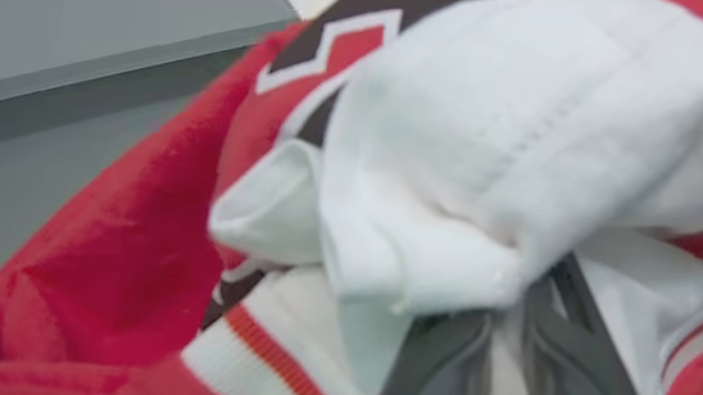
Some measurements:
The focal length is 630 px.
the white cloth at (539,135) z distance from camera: 0.075 meters.
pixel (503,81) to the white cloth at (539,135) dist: 0.008 meters.
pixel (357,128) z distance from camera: 0.083 meters.
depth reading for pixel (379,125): 0.081 meters.
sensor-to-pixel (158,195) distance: 0.137 meters.
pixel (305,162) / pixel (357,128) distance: 0.010 meters.
